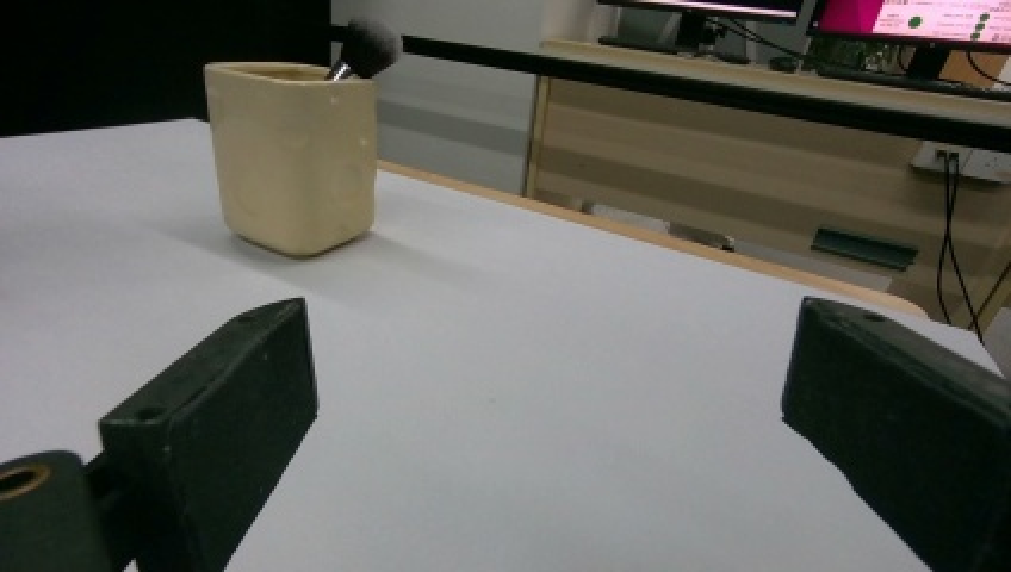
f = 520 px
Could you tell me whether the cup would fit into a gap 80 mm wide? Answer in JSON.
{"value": false}
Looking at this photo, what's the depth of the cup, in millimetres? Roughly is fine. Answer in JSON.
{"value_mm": 301}
